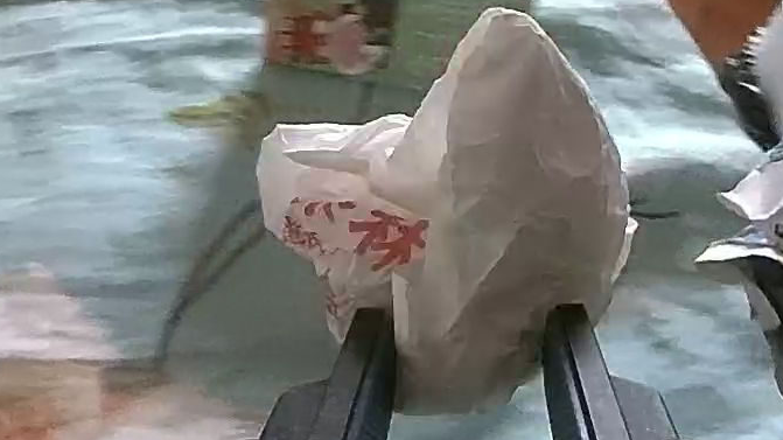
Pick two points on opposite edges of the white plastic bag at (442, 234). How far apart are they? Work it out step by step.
Physical size ≈ 5.7 cm
Endpoints: (324, 300), (612, 140)
Size in pixels = √((612 - 324)² + (300 - 140)²) = 329 px
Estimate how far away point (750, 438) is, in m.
0.183
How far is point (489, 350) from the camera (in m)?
0.118
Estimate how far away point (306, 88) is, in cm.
24.1
